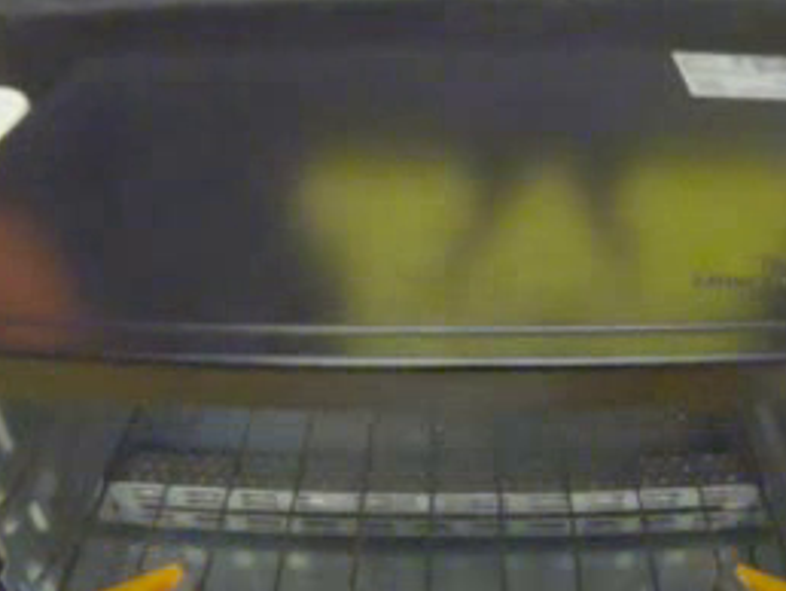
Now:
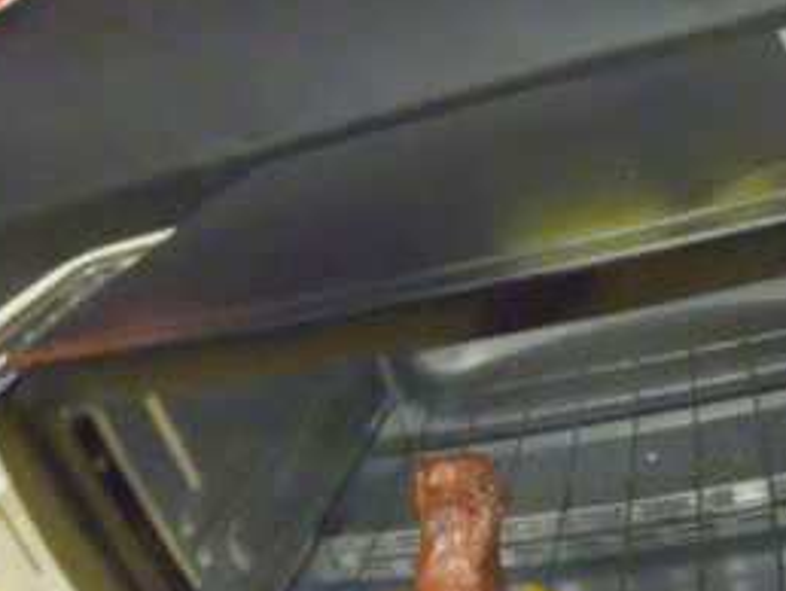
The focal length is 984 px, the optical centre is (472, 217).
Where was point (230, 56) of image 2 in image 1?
out of view
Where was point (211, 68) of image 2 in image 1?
out of view
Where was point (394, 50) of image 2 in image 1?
out of view
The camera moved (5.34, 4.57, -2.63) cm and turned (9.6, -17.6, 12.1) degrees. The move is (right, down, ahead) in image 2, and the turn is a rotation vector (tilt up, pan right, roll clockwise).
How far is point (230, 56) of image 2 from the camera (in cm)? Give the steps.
In image 1: out of view, so can't triangulate
Depth by eye ~ 60.7 cm
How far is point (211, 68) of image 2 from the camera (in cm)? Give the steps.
In image 1: out of view, so can't triangulate
Depth by eye ~ 61.1 cm
